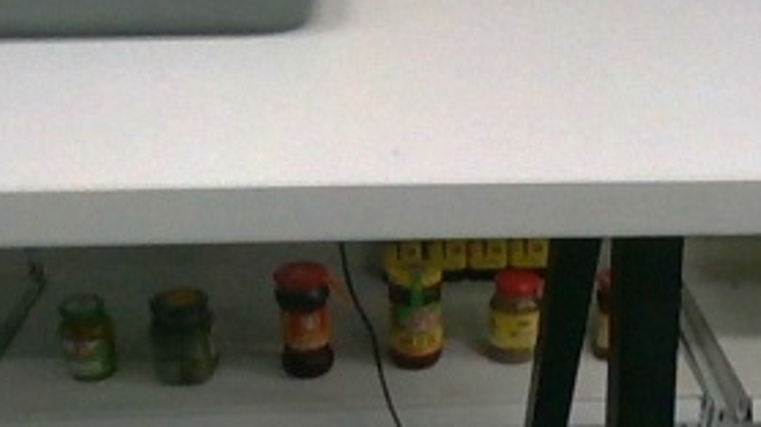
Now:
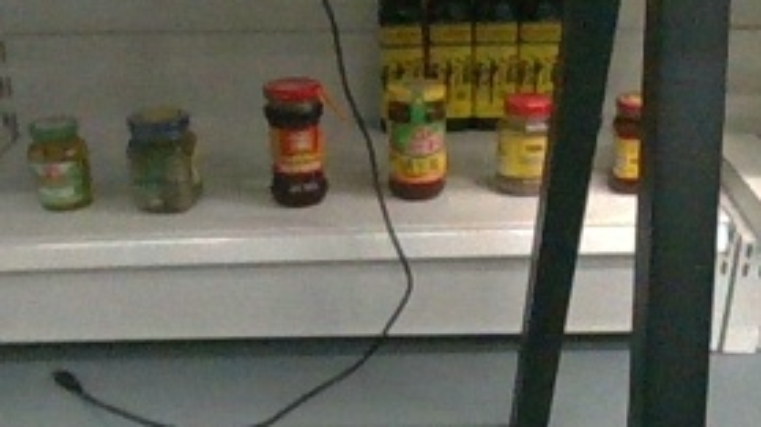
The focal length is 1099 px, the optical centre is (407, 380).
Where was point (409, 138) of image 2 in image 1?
[408, 318]
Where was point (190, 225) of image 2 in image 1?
[209, 400]
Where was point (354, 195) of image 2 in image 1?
[357, 364]
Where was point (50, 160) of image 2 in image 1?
[80, 338]
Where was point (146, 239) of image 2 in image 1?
[169, 415]
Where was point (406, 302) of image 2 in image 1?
out of view
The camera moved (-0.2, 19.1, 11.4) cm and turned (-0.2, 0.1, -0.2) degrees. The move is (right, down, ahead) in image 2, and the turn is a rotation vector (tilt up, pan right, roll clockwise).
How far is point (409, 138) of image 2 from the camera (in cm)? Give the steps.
Match in image 1: (408, 318)
Lens distortion: small
Corrected for the turn = (408, 318) rotated by (0.2, -0.1, 0.2) degrees = (406, 314)
Shift in y = 314 - 138 = 176 px
Pixels from centre = 314 - 380 = -66 px
Depth = (focal length * move down - pixels from centre * move ahead) / shift = (1099 * 19.1 - (-66) * 11.4) / 176 = (20990.9 - (-752.4)) / 176 = 21743.3 / 176 = 123.5 cm
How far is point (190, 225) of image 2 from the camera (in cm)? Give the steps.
Match in image 1: (209, 400)
Lens distortion: small
Corrected for the turn = (209, 400) rotated by (0.2, -0.1, 0.2) degrees = (207, 395)
Shift in y = 395 - 225 = 170 px
Pixels from centre = 395 - 380 = 15 px
Depth = (focal length * move down - pixels from centre * move ahead) / shift = (1099 * 19.1 - 15 * 11.4) / 170 = (20990.9 - 171) / 170 = 20819.9 / 170 = 122.5 cm
